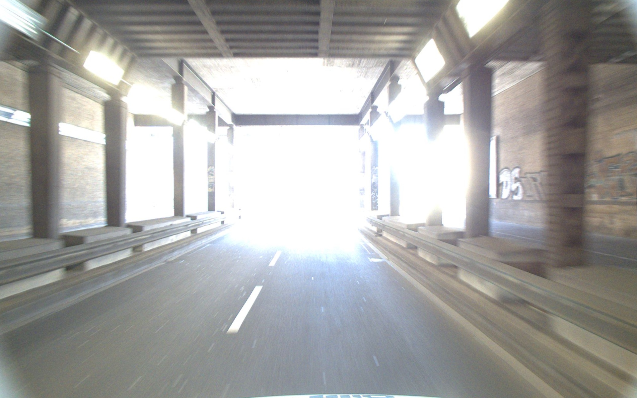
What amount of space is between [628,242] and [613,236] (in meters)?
1.94

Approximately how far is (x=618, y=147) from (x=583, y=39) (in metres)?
11.3

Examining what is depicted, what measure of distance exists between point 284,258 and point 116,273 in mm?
4449

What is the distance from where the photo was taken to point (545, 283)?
5530mm

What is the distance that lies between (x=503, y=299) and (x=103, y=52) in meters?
9.07

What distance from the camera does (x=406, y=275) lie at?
35.6 feet

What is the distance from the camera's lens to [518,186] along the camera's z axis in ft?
77.4

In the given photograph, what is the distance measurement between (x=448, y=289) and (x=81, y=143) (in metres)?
21.6

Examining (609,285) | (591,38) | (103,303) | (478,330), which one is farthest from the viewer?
(103,303)

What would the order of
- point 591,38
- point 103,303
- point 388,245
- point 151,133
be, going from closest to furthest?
1. point 591,38
2. point 103,303
3. point 388,245
4. point 151,133

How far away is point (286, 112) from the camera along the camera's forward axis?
1254 inches

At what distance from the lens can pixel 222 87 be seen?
79.6 feet

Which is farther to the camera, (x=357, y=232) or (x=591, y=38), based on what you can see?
(x=357, y=232)

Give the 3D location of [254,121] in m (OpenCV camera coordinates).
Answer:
(-4.21, -4.34, 32.84)

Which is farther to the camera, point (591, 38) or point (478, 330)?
point (478, 330)

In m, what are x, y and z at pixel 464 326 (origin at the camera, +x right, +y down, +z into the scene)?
(1.72, 1.52, 6.53)

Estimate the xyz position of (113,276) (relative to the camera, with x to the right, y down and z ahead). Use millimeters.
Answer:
(-3996, 1468, 10173)

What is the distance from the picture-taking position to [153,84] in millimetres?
23638

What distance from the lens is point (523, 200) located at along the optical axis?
2313 cm

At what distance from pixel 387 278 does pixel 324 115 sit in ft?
75.7

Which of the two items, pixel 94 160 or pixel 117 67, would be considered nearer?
pixel 117 67

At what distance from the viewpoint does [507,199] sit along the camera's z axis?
2491 centimetres

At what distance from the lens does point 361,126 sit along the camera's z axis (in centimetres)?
3199
